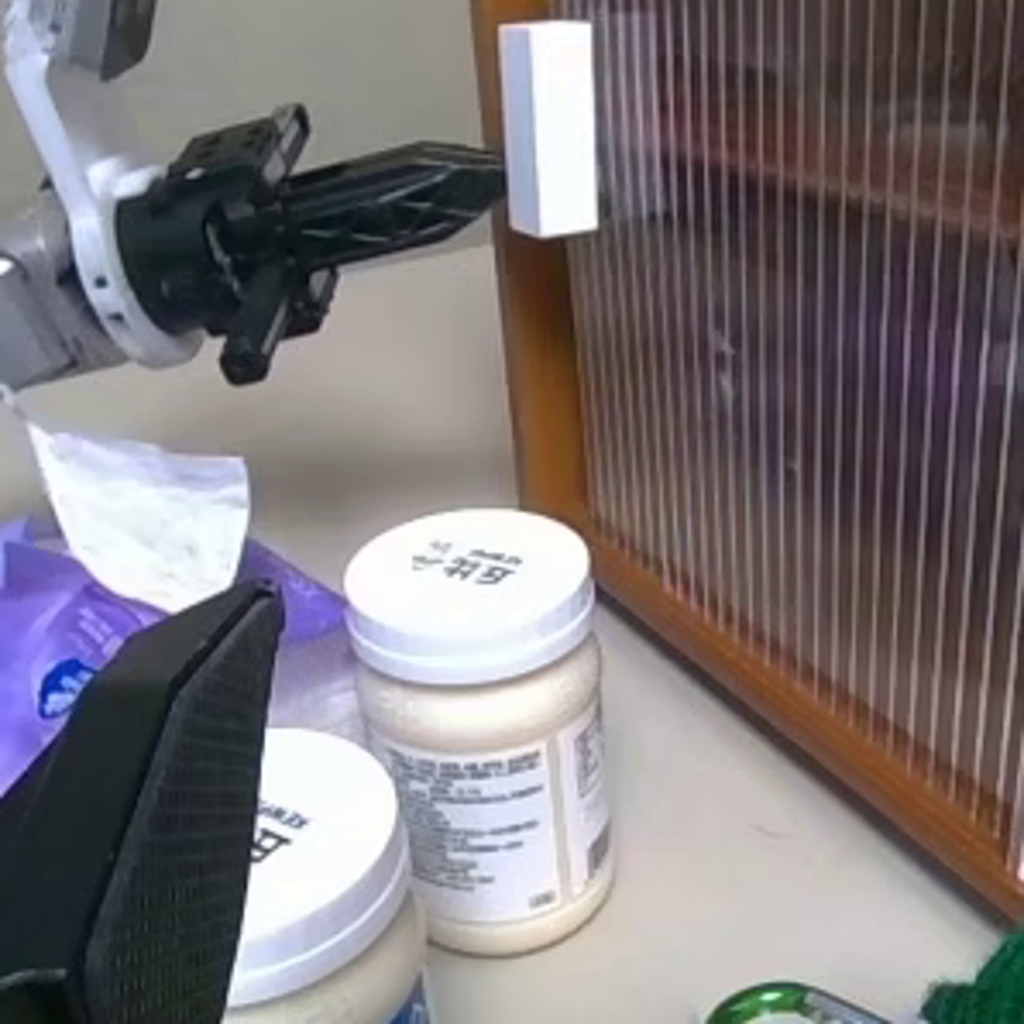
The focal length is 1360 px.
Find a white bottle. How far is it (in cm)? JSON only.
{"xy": [465, 599], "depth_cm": 27.1}
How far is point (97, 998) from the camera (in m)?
0.068
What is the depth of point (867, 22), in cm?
24.9
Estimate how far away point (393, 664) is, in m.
0.270
